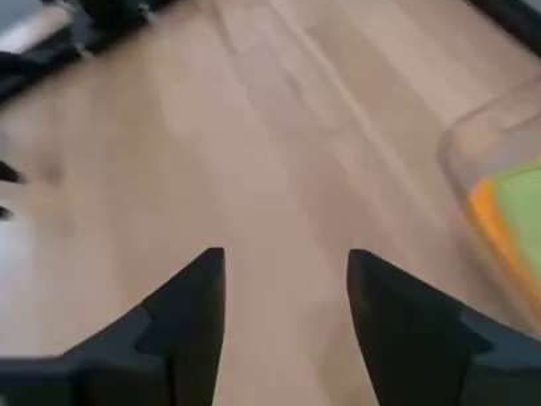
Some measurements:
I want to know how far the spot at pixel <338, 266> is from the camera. 345 mm.
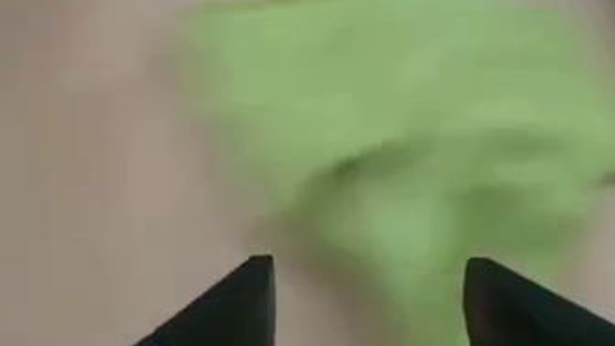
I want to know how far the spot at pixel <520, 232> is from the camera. 251 mm.
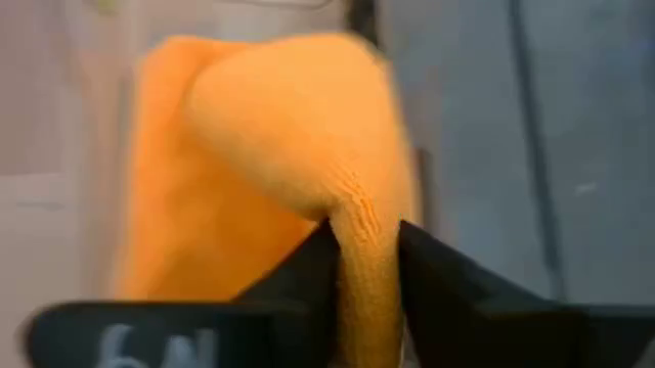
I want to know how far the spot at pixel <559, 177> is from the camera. 351 mm.
